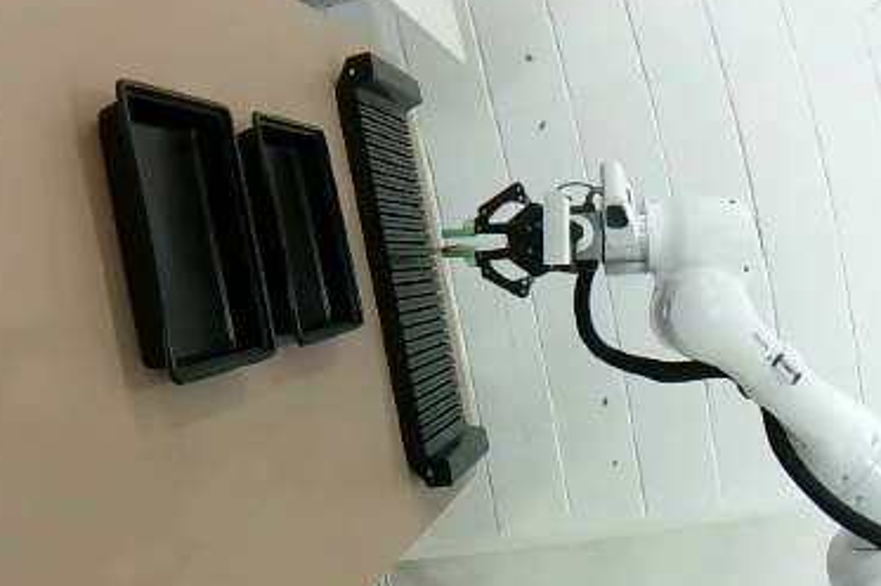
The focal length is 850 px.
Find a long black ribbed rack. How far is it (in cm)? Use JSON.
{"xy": [442, 445], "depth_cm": 96.4}
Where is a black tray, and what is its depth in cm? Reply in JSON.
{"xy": [168, 142], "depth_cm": 56.9}
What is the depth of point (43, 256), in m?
0.44
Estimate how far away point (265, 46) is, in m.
0.73
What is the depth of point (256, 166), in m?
0.65
